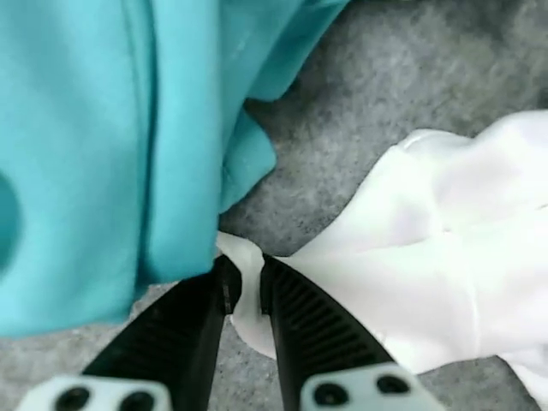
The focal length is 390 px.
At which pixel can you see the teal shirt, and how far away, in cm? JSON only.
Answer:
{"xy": [102, 153], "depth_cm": 8.4}

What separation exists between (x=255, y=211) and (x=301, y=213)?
0.017 metres

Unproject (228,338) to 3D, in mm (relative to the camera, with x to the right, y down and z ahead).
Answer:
(-14, 55, 156)

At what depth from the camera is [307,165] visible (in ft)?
0.453

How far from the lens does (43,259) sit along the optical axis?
87 mm

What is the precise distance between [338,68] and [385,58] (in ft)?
0.053

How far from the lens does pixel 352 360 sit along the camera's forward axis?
0.082 meters

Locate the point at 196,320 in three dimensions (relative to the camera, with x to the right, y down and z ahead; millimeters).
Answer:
(-17, 29, 96)

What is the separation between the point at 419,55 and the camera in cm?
13.2

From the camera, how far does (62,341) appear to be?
0.496ft

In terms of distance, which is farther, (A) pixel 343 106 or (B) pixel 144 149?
(A) pixel 343 106

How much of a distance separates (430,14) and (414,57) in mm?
14

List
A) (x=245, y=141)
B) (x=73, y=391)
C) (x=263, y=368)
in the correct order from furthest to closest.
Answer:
(x=263, y=368) → (x=245, y=141) → (x=73, y=391)

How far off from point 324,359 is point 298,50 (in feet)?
0.276

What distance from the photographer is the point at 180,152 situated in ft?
0.291

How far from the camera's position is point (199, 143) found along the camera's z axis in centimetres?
8.9

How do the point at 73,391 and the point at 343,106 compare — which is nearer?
the point at 73,391

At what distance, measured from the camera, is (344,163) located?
13.9 centimetres
